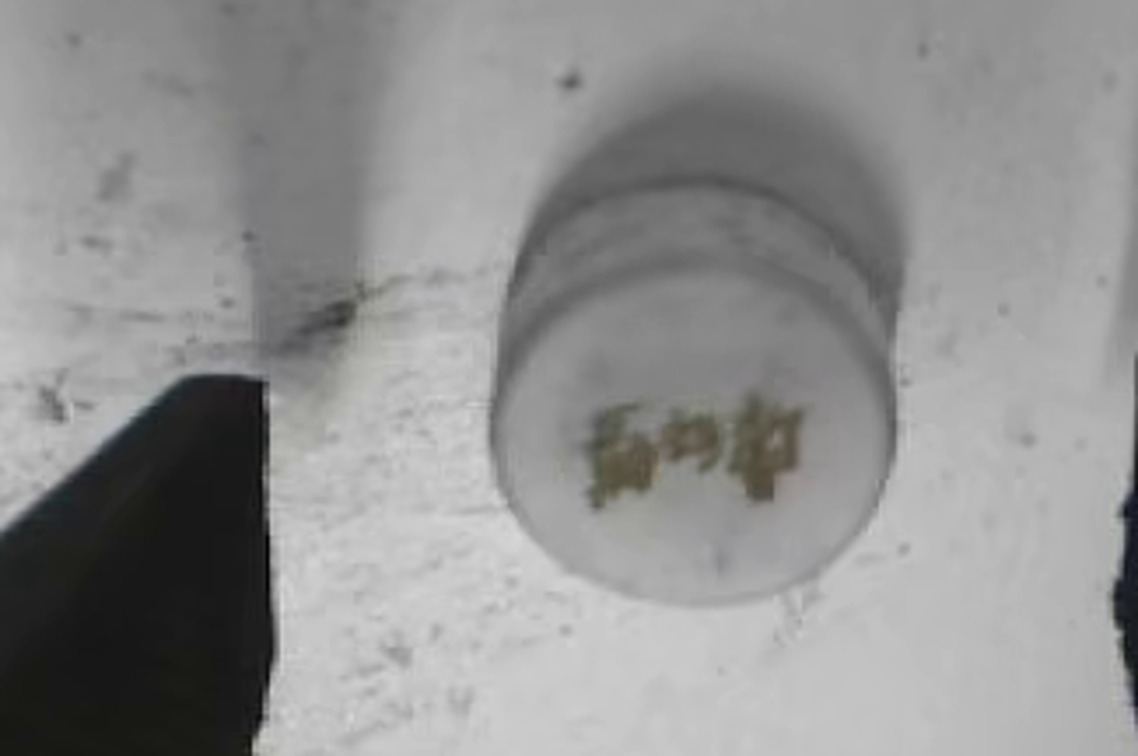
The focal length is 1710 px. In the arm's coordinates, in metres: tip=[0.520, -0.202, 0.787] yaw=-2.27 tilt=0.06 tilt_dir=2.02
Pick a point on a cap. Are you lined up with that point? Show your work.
Cap: pixel (691, 390)
Spot straight below the gripper: (710, 477)
Gap right in the image ~ -0.002 m
Gap up in the image ~ 0.007 m
Image right, in the arm's axes = (cos(yaw), sin(yaw)) = (cos(-2.27), sin(-2.27)) = (-0.644, -0.765)
Image up, in the arm's axes = (-sin(yaw), cos(yaw)) = (0.765, -0.644)
Move = gap right * image right + gap up * image up = -0.002 * (-0.644, -0.765) + 0.007 * (0.765, -0.644) = (0.007, -0.003) m
New position = tip + move = (0.520, -0.202) + (0.007, -0.003) = (0.527, -0.205) m
Distance to move = sqrt(0.007**2 + (-0.003)**2) = 0.008 m
Lined up (within 0.02 m)? 0.008 < 0.02, so yes
